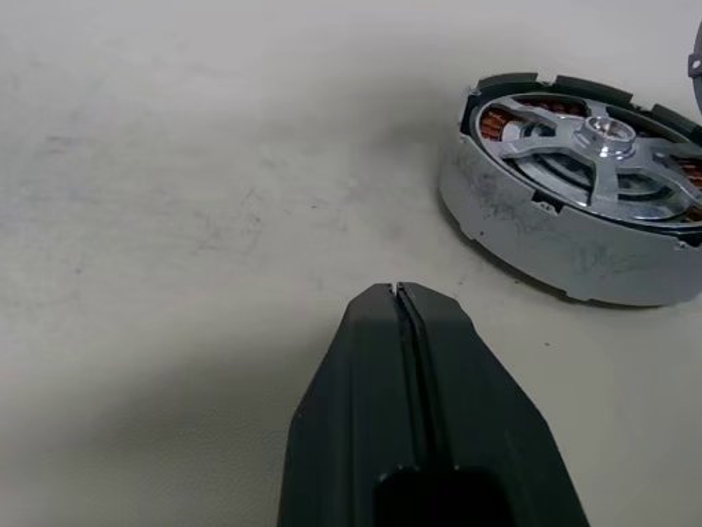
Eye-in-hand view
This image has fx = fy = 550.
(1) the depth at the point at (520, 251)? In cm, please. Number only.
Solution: 15
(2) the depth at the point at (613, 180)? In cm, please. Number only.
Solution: 15
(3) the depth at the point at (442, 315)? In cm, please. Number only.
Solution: 8
